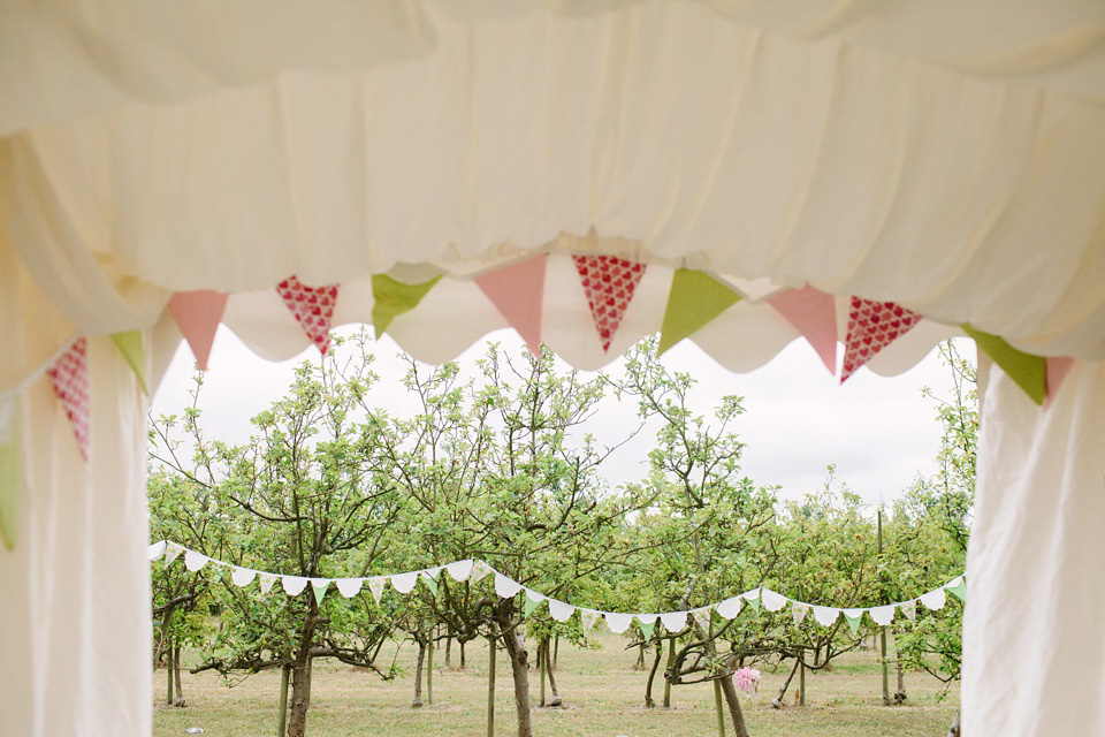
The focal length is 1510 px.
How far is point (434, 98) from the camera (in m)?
2.717
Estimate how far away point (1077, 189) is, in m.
2.761
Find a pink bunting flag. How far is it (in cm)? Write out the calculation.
Location: (74, 390)
Opposite edges: (69, 347), (85, 460)
Size in pixels = sqrt((85 - 69)^2 + (460 - 347)^2) = 114 px
Actual size: about 21.8 cm
Depth = focal length * actual size / size in pixels = 1510 * 21.8 / 114 = 288.8 cm
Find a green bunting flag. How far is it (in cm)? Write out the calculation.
Location: (692, 305)
Opposite edges: (657, 354), (716, 280)
Size in pixels = sqrt((716 - 657)^2 + (354 - 280)^2) = 95 px
Actual size: about 19.3 cm
Depth = focal length * actual size / size in pixels = 1510 * 19.3 / 95 = 306.8 cm
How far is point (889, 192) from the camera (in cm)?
277.3
